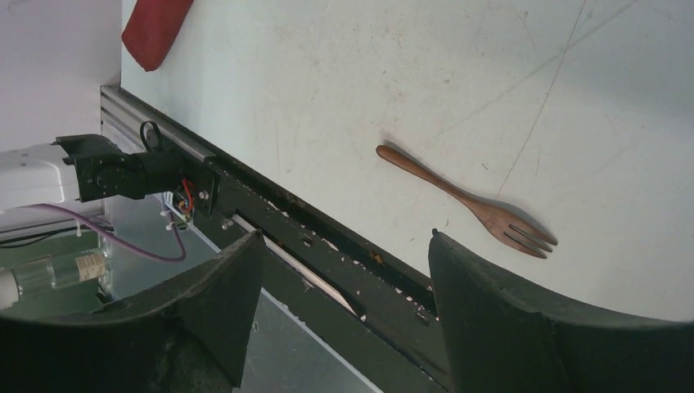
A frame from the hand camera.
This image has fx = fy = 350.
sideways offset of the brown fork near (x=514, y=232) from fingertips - right 5 inches
